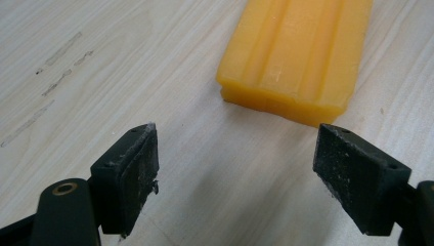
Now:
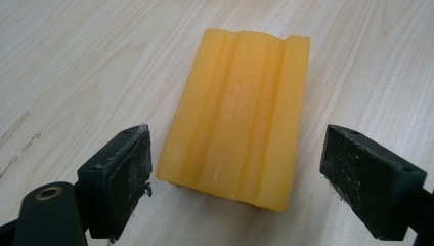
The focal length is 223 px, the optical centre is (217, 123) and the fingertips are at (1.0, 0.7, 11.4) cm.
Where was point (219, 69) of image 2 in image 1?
out of view
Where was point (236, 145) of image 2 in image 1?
[299, 52]
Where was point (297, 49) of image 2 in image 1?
out of view
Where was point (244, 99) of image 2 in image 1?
[307, 14]
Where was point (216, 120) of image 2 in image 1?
[278, 31]
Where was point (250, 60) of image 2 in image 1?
out of view
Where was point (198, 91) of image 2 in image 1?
[260, 7]
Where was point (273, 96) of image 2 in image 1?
[338, 13]
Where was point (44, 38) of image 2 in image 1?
out of view
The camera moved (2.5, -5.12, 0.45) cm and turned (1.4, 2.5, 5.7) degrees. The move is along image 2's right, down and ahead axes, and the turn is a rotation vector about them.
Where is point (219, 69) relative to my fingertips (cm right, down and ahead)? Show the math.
Match in image 1: out of view, so can't triangulate
Depth by eye ≈ 13.8 cm
Right of the camera = (x − centre x) × depth / focal length = (219 − 217) × 13.8 / 223 = 0.1 cm
Down from the camera = (y − centre y) × depth / focal length = (69 − 123) × 13.8 / 223 = -3.3 cm
From the fingertips = (right, down, depth) − fingertips = (0.1, -3.3, 13.8) − (1.0, 0.7, 11.4) = (-0.9, -4.0, 2.4) cm
If I closed now, would that point be between the fingertips? no
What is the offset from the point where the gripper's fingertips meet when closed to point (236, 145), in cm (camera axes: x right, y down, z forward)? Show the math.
Match in image 1: (299, 52)
Lens distortion: small
Without the rotation = (299, 52) rotated by (-1.4, -2.5, -5.7) degrees = (281, 52)
Shift in y = 52 − 145 = -93 px
Pixels from centre = 52 − 123 = -71 px
Depth = (focal length × move down − pixels from centre × move ahead) / shift = (223 × (-5.12) − (-71) × 0.45) / (-93) = (-1141.76 − (-31.95)) / (-93) = -1109.81 / (-93) = 11.9 cm
Right of the camera = (x − centre x) × depth / focal length = (236 − 217) × 11.9 / 223 = 1.0 cm
Down from the camera = (y − centre y) × depth / focal length = (145 − 123) × 11.9 / 223 = 1.2 cm
From the fingertips = (right, down, depth) − fingertips = (1.0, 1.2, 11.9) − (1.0, 0.7, 11.4) = (0.0, 0.5, 0.5) cm
If I closed now, would that point be between the fingertips? yes
